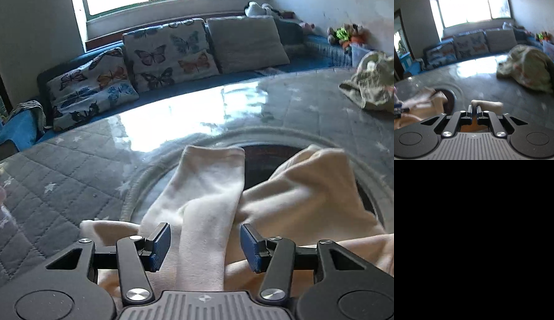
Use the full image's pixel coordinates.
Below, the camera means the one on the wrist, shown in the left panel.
Input: Could you estimate how far the blue sofa located at (192, 84) is from the camera?
Output: Roughly 149.5 centimeters
Input: How far back from the lens is the grey quilted table located at (58, 178)?
Output: Roughly 30.5 centimeters
Input: What distance separates the cream garment located at (304, 200) from the camera?
Output: Roughly 18.1 centimeters
Input: Distance of the cream garment located at (304, 200) relative to the grey quilted table located at (58, 178)?
Output: Roughly 32.5 centimeters
